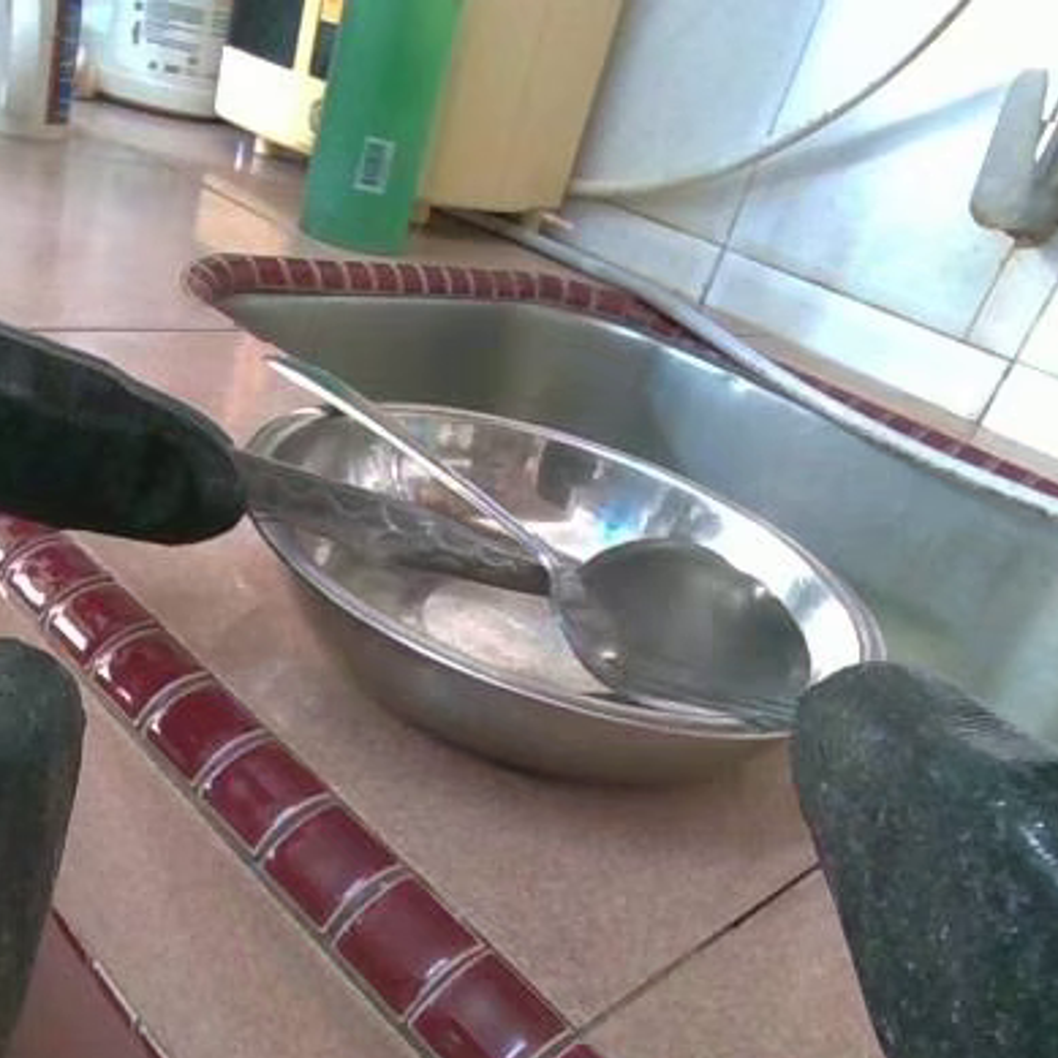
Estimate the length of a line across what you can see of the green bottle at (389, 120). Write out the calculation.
True size ≈ 5.6 cm
Endpoints: (324, 105), (430, 130)
Size in pixels = √((430 − 324)² + (130 − 105)²) = 109 px
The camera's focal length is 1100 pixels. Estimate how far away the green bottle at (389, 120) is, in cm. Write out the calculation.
Distance = focal length × true size ÷ size in pixels = 1100 × 5.6 ÷ 109 = 56.5 cm
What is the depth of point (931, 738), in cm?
8.1
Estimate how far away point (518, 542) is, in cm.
25.9
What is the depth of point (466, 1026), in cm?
16.4
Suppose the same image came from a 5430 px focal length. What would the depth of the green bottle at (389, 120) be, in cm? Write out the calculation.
Distance = focal length × true size ÷ size in pixels = 5430 × 5.6 ÷ 109 = 279.0 cm
